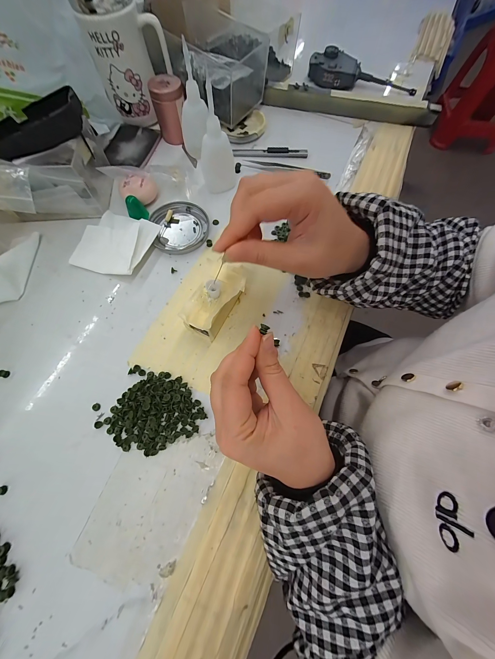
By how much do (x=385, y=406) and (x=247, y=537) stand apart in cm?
16.4

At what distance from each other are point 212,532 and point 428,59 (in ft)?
2.72

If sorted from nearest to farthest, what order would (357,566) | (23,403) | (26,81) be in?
(357,566), (23,403), (26,81)

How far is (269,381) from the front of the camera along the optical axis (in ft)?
0.55

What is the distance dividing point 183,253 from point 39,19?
13.95 inches

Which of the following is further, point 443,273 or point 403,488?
point 443,273

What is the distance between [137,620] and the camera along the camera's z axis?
0.18 meters

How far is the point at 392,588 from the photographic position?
168 mm

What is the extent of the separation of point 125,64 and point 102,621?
0.59 m

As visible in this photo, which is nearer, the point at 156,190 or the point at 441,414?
the point at 441,414

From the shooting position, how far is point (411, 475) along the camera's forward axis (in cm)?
17.1

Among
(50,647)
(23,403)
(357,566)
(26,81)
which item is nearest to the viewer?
(357,566)

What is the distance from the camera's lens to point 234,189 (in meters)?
0.33

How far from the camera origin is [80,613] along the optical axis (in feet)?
0.60

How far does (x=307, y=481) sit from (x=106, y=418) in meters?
0.19

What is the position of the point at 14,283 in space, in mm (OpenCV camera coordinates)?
(-270, -54, 272)

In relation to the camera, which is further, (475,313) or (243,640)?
(475,313)

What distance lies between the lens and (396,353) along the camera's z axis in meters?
0.31

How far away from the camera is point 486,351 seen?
177 mm

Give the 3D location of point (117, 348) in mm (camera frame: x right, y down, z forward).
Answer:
(-141, 21, 255)

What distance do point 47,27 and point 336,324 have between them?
1.757 feet

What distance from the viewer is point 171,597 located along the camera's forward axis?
0.606 ft

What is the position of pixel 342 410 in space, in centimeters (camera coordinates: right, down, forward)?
(11.9, 10.2, 29.4)
